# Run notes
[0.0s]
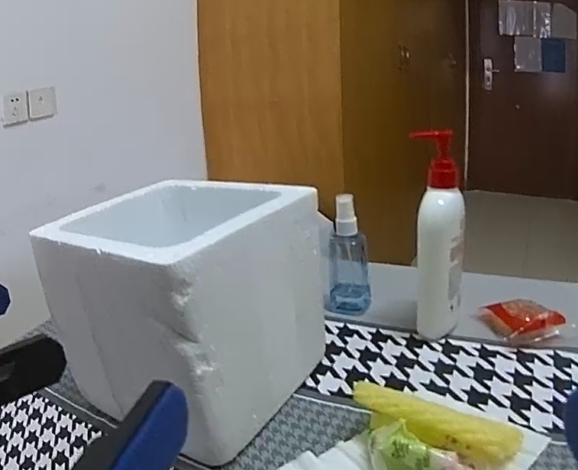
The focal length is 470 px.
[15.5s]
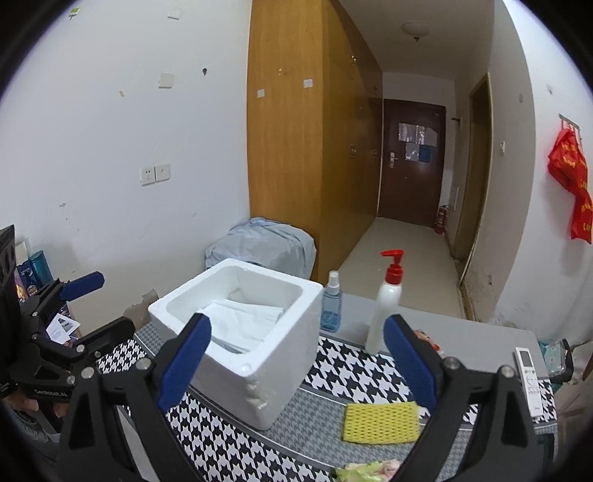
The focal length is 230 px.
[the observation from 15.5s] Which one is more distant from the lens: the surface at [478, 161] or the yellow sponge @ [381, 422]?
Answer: the surface at [478, 161]
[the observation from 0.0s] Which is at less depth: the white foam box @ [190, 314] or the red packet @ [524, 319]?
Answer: the white foam box
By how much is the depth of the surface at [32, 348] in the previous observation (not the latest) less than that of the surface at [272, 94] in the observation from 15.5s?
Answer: 1.107 meters
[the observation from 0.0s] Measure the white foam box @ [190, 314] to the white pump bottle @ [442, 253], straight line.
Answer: 0.244 meters
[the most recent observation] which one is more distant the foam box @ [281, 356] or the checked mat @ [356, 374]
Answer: the checked mat
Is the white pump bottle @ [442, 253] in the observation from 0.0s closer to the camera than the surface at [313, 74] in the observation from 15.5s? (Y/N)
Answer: Y
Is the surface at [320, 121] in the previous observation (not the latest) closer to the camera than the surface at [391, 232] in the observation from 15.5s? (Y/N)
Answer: Y
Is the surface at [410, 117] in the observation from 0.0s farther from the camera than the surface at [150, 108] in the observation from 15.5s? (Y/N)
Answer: Y
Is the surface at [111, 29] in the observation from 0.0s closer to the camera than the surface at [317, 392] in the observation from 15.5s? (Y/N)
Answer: N
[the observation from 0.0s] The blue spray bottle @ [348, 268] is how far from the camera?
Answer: 0.497 meters
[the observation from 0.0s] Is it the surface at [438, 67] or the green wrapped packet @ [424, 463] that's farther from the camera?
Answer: the surface at [438, 67]
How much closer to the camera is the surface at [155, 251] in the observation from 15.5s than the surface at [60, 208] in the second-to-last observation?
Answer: 0.198 meters
